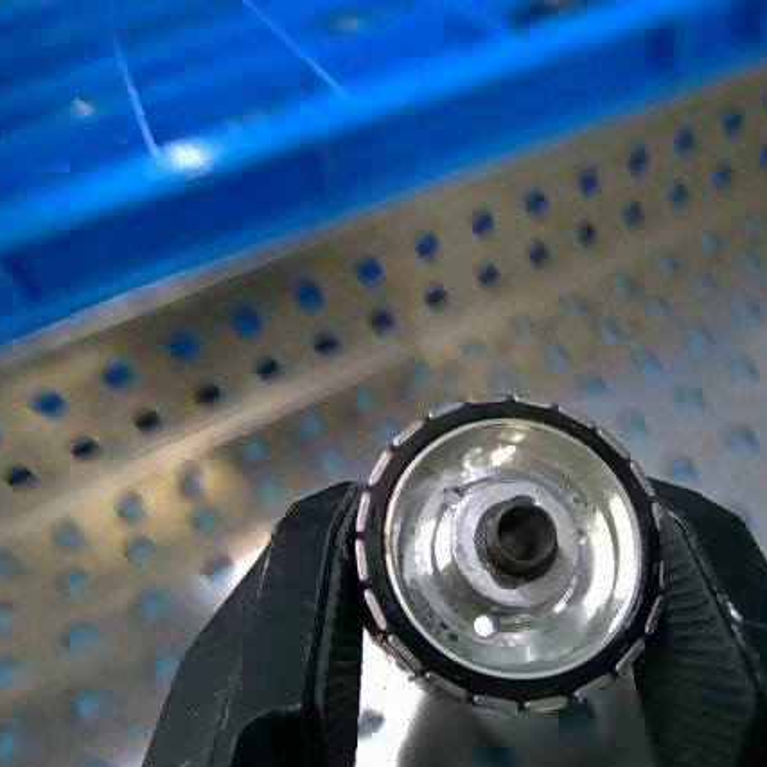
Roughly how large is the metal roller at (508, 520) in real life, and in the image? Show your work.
Physical size ≈ 3.7 cm
Edges: (508, 397), (508, 708)
Apparent size = 708 - 397 = 311 px
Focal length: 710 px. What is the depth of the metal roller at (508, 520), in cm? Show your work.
Distance from the camera = focal length · physical size / apparent size = 710 · 3.7 / 311 = 8.4 cm
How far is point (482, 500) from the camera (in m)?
0.08
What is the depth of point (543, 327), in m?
0.17
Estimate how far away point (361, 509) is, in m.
0.08
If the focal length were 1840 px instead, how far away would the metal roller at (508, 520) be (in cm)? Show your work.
Distance from the camera = focal length · physical size / apparent size = 1840 · 3.7 / 311 = 21.9 cm
